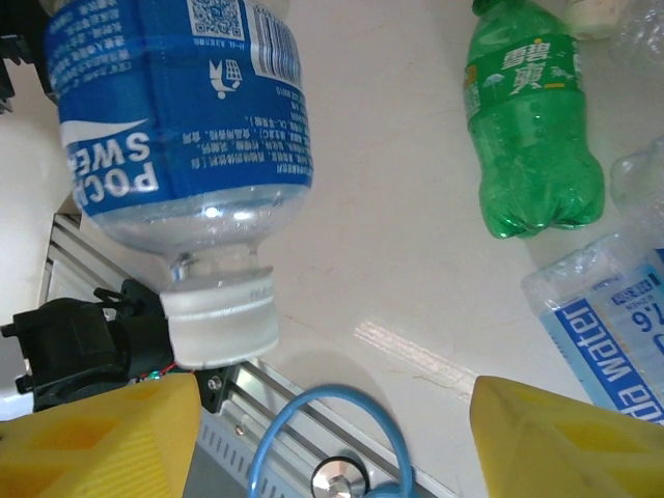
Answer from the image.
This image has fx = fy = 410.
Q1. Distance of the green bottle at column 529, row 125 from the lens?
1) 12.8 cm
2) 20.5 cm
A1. 2

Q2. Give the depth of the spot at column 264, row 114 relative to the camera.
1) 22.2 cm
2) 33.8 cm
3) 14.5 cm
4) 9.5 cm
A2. 4

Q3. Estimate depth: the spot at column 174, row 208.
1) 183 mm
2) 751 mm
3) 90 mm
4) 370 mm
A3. 3

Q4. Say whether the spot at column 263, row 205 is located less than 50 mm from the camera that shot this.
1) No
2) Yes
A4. 1

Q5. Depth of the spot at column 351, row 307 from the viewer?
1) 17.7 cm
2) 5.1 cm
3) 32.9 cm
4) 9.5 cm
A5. 3

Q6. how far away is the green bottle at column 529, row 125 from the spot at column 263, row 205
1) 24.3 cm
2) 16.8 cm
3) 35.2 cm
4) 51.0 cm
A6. 2

